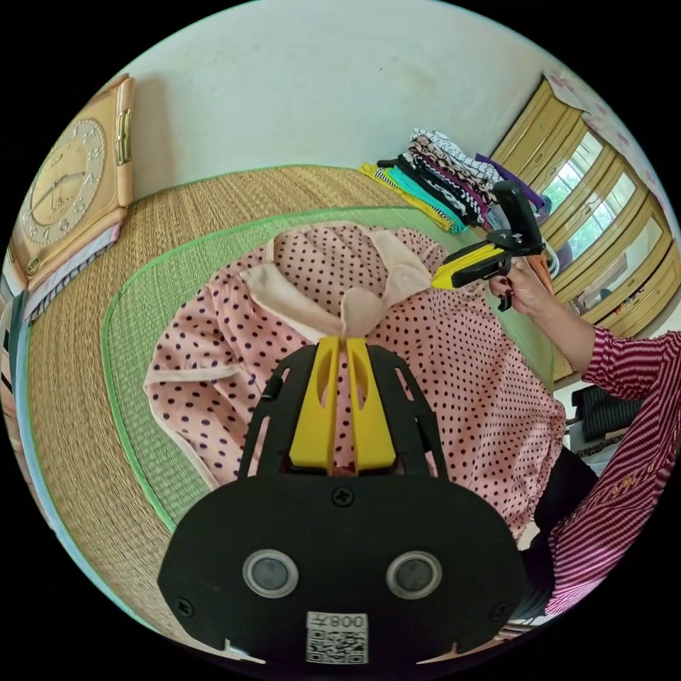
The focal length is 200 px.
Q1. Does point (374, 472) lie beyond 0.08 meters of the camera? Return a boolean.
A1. false

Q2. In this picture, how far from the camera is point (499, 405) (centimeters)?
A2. about 31.4 centimeters

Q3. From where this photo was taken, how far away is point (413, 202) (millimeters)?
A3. about 603 millimeters

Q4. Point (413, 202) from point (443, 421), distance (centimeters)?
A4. about 74.4 centimeters

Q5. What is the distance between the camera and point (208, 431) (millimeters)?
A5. about 158 millimeters

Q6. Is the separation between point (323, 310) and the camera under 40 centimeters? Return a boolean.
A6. true

